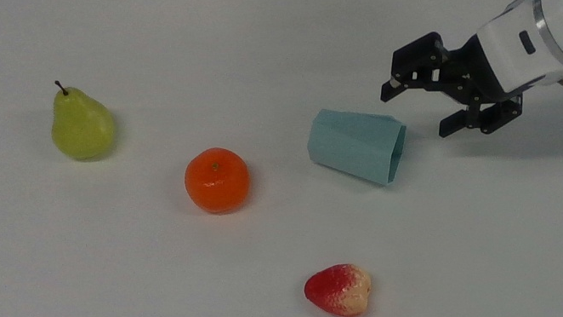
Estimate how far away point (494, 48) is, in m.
0.67
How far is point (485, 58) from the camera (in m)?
0.74
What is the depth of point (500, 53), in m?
0.67
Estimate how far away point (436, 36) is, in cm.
76.5
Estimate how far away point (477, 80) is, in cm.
75.7
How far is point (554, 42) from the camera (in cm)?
68.4
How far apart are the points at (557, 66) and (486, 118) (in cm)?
17.5
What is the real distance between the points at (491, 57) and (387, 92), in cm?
17.7
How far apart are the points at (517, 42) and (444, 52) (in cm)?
10.8
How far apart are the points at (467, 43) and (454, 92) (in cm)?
6.1
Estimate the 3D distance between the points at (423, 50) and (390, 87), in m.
0.07
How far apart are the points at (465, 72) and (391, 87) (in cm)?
8.7
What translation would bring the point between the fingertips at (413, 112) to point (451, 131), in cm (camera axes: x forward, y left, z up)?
0.6, -4.4, -2.2
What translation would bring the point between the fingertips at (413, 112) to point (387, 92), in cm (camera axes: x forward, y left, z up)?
-3.7, 3.2, 1.5
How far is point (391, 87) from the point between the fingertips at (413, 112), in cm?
5.6
